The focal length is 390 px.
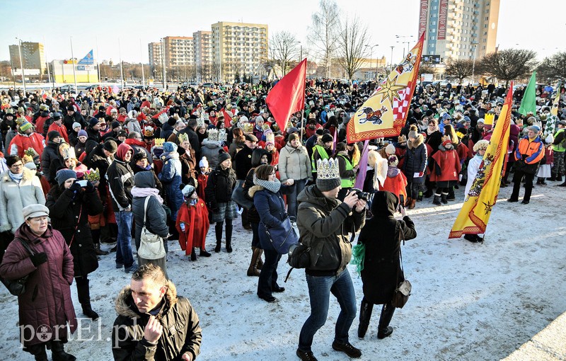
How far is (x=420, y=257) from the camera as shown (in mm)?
6051

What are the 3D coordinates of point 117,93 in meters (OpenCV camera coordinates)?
(-11.60, -6.14, 27.05)

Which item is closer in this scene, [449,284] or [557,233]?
[449,284]

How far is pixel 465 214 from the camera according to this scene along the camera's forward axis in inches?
256

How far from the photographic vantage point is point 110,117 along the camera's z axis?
39.6ft

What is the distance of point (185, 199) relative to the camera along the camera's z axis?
19.1 ft

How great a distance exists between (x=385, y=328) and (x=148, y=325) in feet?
8.83

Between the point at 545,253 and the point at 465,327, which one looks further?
the point at 545,253

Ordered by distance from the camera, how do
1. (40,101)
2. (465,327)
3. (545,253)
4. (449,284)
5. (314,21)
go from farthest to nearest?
1. (314,21)
2. (40,101)
3. (545,253)
4. (449,284)
5. (465,327)

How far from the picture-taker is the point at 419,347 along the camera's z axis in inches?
153

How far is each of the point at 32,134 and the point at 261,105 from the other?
44.8ft

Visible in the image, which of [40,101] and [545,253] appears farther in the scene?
[40,101]

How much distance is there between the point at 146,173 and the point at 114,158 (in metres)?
1.22

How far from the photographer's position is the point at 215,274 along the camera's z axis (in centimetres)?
550

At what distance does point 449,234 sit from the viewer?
6.80m

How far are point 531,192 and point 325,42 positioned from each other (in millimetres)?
38632

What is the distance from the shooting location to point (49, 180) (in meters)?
7.04

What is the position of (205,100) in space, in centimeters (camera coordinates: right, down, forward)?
(-488, -501, 2425)

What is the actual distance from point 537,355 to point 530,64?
58027 millimetres

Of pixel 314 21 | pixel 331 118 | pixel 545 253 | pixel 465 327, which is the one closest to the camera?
pixel 465 327

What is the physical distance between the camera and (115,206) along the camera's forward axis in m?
5.57

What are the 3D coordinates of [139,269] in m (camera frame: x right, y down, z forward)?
(-0.87, 0.54, 2.33)

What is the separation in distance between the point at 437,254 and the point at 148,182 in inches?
178
